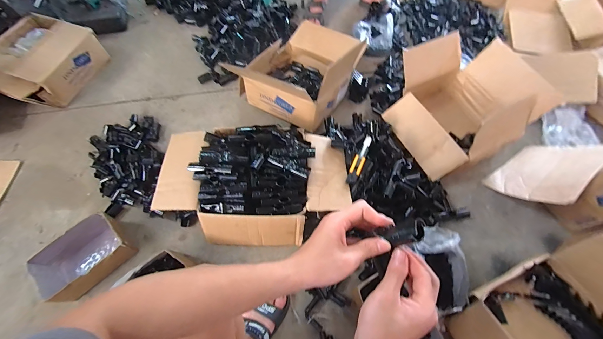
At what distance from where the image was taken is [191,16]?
1.28m

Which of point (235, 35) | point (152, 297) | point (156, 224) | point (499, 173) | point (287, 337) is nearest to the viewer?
point (152, 297)

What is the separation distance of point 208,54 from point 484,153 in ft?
3.85

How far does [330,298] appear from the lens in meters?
0.76

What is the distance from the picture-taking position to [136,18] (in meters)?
1.28

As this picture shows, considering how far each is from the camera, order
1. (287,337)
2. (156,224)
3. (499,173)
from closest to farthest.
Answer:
(287,337), (156,224), (499,173)

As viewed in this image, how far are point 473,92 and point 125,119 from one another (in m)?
1.41

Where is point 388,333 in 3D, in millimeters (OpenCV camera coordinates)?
(97, 182, 283)

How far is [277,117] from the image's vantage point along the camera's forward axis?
1.01 m

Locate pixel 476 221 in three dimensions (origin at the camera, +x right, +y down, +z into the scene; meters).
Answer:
(0.613, 0.181, 0.891)

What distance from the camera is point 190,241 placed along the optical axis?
2.666 feet

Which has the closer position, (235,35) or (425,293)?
(425,293)

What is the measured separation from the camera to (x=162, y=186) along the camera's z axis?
2.489ft

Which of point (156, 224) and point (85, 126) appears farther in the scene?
point (85, 126)

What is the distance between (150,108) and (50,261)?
614 mm

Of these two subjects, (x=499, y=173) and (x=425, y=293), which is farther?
(x=499, y=173)

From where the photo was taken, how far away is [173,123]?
1.03 m

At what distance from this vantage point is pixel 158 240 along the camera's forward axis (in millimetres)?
818

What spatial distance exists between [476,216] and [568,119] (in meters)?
0.65

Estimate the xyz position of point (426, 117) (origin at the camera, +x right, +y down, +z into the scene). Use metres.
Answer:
(0.439, -0.182, 0.895)

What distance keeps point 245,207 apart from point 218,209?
0.08 m

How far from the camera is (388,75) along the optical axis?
1.13 m

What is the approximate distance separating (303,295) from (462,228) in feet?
1.97
